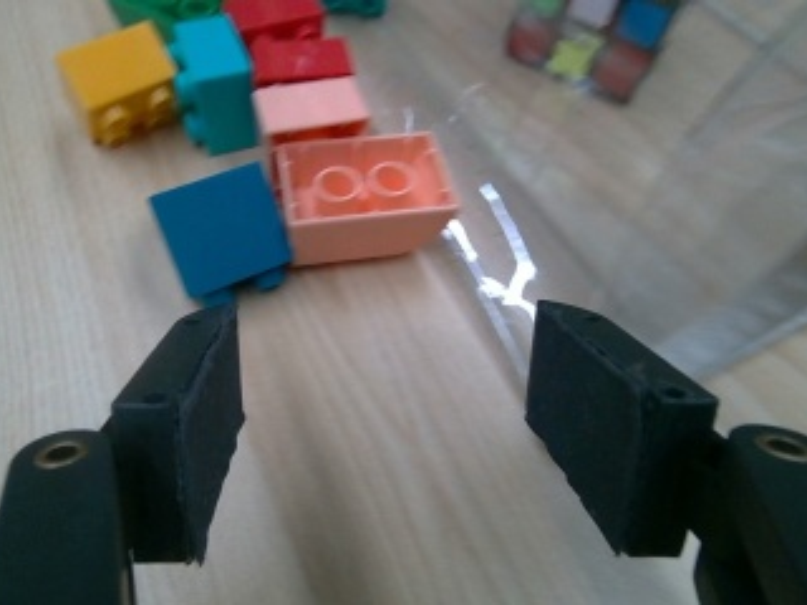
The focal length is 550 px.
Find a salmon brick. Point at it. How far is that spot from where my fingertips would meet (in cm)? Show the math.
Where the fingertips would meet: at (383, 334), depth: about 11.2 cm
Salmon brick: at (369, 195), depth: about 16.0 cm
Ahead = object depth - fingertip depth = 16.0 - 11.2 = 4.8 cm
Right of the fingertips: about 0.0 cm
Down from the fingertips: about -3.8 cm
Total distance = sqrt(ahead^2 + right^2 + down^2) = sqrt(4.8^2 + 0.0^2 + (-3.8)^2) = 6.1 cm
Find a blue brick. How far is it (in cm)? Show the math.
Location: (218, 228)
Opposite edges: (172, 255), (278, 219)
Size in the image = sqrt((278 - 172)^2 + (255 - 219)^2) = 112 px
Actual size: about 3.0 cm
Distance = focal length * actual size / size in the image = 550 * 3.0 / 112 = 14.7 cm
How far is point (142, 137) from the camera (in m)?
0.197
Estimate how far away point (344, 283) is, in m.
0.169
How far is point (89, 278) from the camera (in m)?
0.166
